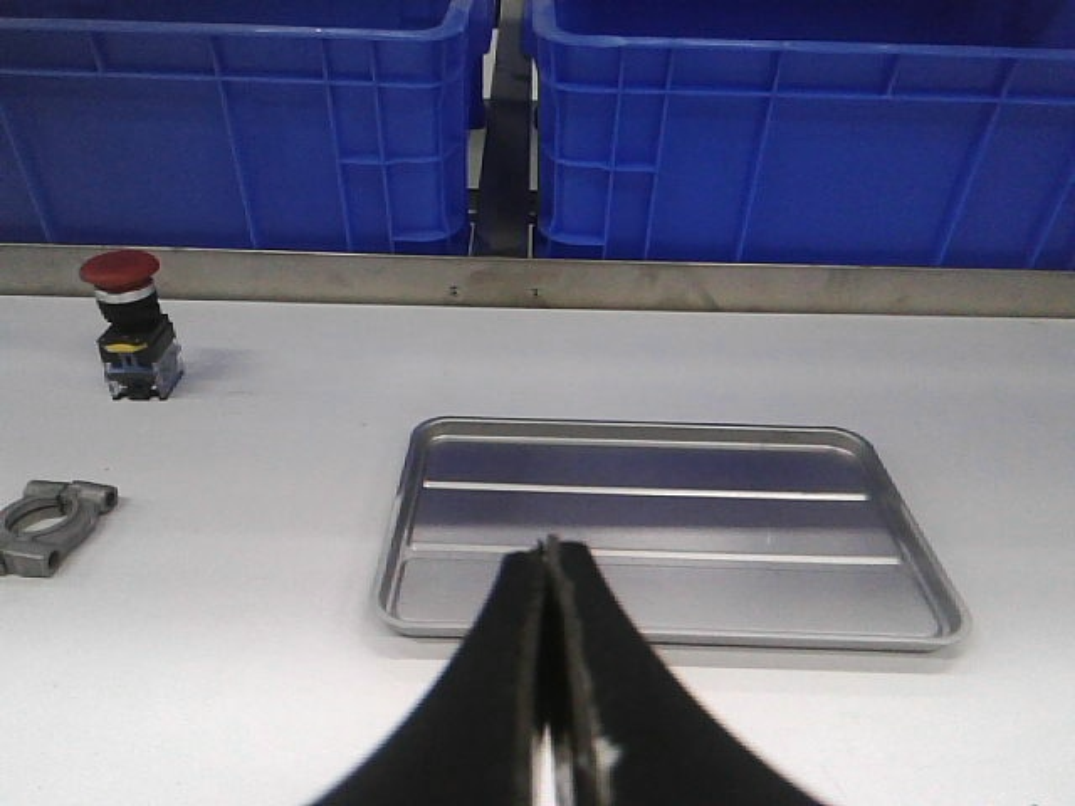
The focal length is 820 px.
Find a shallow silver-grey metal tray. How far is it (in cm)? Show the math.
Position in the image: (756, 536)
Endpoints: (394, 525), (924, 541)
Span in the image = sqrt((924 - 394)^2 + (541 - 525)^2) = 530 px
True span ≈ 23.5 cm
Depth = focal length * true span / span in the image = 820 * 23.5 / 530 = 36.4 cm
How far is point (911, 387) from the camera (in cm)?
49.9
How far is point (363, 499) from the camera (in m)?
0.396
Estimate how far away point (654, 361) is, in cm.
51.8
